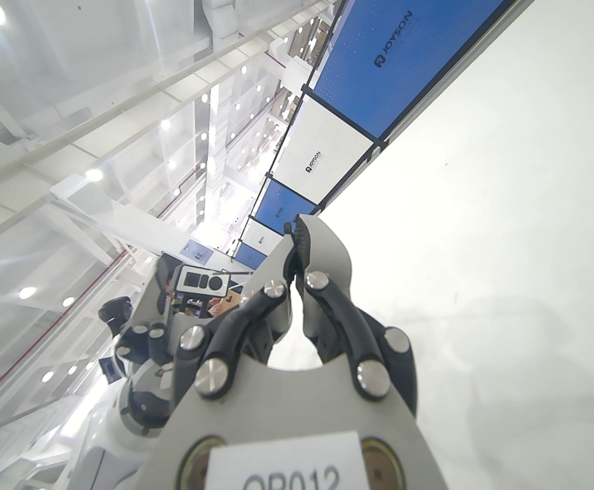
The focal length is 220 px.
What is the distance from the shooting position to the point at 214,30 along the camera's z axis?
6964 mm

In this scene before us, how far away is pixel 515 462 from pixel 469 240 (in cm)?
14.0

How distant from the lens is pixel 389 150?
45.9cm

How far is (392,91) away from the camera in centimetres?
202.8

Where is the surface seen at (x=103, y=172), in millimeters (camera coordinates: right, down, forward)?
(-5166, -1592, 5384)

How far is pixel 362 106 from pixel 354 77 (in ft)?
0.937

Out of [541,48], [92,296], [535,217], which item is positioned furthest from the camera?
[92,296]

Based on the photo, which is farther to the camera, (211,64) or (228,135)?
(228,135)

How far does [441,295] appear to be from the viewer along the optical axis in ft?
0.582

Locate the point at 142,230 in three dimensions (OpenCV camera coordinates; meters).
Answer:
(-3.910, -0.073, 5.110)

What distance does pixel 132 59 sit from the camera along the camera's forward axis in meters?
5.574

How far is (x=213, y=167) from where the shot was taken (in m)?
7.812

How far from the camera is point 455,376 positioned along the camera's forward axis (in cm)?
13.7

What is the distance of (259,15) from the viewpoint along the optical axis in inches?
301.99

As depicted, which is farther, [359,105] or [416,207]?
[359,105]

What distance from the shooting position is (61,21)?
415.6 centimetres

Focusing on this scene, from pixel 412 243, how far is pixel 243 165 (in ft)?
28.402

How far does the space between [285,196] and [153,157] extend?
18.069 ft

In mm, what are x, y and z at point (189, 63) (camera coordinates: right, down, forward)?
(-3710, -5672, 6914)

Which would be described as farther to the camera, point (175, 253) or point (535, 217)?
point (175, 253)

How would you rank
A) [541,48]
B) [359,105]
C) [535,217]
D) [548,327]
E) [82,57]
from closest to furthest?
[548,327] → [535,217] → [541,48] → [359,105] → [82,57]

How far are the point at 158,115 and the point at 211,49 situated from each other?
3734 mm

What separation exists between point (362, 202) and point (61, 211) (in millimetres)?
7515
